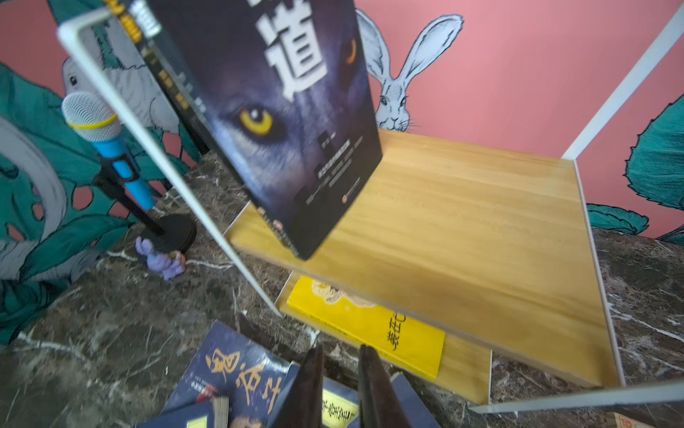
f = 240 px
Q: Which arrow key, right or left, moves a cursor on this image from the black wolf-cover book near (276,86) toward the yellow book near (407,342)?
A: Right.
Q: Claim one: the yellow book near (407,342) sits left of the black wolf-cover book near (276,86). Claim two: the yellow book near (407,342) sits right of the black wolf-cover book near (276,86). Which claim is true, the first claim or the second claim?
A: The second claim.
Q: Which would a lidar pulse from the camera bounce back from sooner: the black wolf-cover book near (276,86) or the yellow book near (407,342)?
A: The black wolf-cover book.
